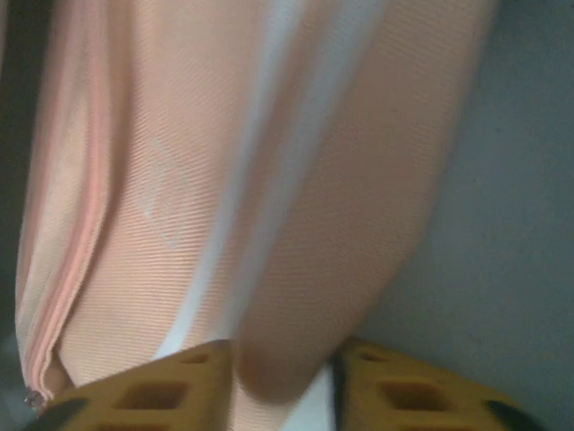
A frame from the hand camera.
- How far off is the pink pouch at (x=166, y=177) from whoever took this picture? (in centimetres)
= 10
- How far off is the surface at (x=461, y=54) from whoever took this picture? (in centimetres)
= 7
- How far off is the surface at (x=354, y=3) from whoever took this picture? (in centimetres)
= 6
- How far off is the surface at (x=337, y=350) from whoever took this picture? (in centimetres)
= 9
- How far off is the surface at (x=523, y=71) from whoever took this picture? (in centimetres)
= 7
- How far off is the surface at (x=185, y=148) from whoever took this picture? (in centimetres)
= 10
